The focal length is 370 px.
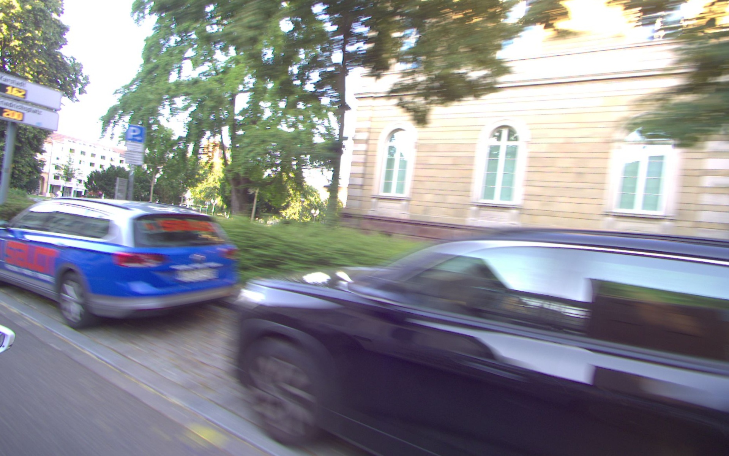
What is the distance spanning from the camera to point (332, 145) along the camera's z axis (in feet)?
23.7

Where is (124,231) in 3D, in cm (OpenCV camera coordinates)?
(-267, -7, 414)

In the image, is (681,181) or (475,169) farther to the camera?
(475,169)

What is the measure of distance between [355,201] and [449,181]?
5.07 metres

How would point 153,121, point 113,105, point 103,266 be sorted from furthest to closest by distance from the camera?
point 113,105 → point 153,121 → point 103,266

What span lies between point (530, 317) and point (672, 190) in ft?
46.3

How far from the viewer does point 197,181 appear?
40.4m

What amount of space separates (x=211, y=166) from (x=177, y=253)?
14.4 m

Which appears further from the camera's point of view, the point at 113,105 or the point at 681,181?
the point at 113,105

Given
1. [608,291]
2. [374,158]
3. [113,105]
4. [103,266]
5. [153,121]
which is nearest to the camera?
[608,291]

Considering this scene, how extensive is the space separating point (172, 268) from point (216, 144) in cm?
1467

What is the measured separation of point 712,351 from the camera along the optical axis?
2.54 meters

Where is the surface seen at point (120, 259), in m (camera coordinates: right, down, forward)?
(-2.65, 0.22, 4.05)

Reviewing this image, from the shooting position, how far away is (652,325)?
2659 millimetres

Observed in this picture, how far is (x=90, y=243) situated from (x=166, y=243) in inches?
40.2

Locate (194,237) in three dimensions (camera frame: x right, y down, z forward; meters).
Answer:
(-2.16, -0.01, 4.71)

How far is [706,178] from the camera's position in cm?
1290

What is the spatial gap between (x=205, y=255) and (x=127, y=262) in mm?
850

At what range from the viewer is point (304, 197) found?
18.5 meters

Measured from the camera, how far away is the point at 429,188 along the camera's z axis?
1799 centimetres

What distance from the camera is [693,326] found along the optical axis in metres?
2.60

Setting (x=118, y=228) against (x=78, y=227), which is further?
(x=78, y=227)

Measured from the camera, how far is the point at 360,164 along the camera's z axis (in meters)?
19.8
